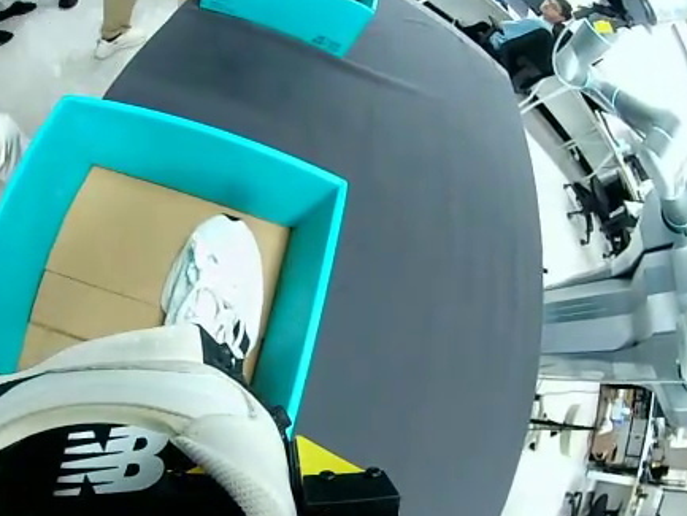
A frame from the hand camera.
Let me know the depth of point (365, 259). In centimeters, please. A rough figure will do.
49 centimeters
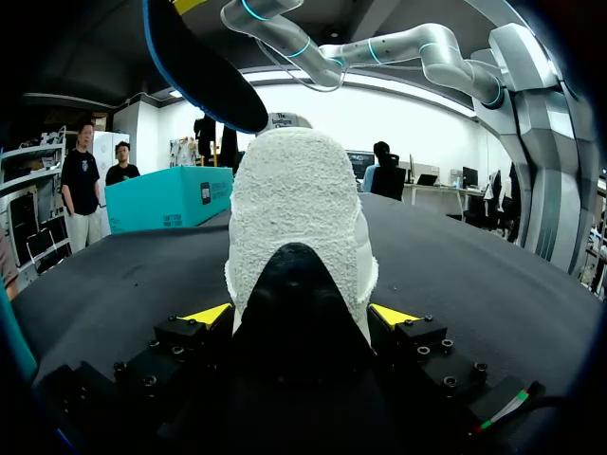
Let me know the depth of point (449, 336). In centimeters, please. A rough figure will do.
10 centimeters
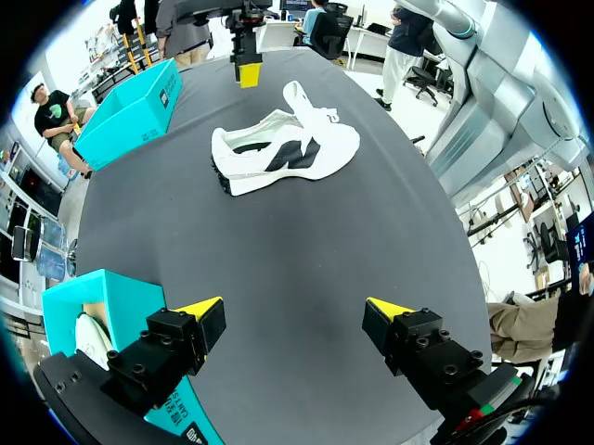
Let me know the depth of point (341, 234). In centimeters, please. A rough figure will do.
33 centimeters
